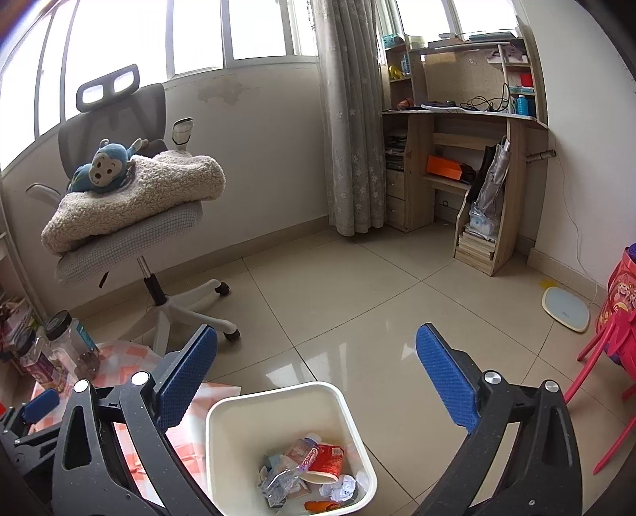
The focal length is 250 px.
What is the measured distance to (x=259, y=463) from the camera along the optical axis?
384 millimetres

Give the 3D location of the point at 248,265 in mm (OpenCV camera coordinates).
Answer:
(-381, 33, 1310)

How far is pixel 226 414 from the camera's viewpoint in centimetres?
34.0

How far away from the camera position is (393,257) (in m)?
1.214

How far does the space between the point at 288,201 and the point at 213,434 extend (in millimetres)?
1299

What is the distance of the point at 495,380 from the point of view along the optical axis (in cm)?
6.1

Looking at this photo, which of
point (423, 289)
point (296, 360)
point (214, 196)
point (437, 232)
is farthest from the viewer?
point (437, 232)

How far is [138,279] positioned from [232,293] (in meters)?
0.652

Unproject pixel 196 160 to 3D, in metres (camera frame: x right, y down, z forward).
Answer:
(-0.326, -0.265, 0.560)

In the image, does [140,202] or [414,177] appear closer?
[140,202]

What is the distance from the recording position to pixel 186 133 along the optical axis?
61.8 centimetres

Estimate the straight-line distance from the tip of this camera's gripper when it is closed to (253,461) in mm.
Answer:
474

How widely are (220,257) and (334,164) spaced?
0.822 m

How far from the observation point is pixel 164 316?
76.5 cm

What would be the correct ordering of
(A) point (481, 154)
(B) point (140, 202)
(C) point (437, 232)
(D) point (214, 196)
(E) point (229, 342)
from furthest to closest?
(C) point (437, 232) → (A) point (481, 154) → (E) point (229, 342) → (D) point (214, 196) → (B) point (140, 202)

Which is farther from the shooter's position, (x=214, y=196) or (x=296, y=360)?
(x=296, y=360)

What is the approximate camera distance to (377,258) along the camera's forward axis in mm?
1216

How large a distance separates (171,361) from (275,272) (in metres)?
1.153

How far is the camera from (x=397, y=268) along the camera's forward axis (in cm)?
112.5

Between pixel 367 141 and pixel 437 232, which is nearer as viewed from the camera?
pixel 367 141

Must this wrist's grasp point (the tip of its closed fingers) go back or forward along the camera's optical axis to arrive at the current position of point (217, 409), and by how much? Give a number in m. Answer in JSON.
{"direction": "forward", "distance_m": 0.202}

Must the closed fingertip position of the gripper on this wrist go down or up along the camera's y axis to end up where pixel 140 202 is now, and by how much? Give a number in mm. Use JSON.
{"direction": "up", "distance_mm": 170}

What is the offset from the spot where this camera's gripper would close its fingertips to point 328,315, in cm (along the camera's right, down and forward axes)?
(3.7, 17.4, 78.1)

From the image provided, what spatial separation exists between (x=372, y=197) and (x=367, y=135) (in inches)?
13.85

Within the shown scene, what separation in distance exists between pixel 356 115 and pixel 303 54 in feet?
1.945

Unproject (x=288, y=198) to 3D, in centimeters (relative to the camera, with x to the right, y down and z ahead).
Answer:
(-17.5, -36.4, 142.8)

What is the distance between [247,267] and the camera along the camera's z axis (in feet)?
4.269
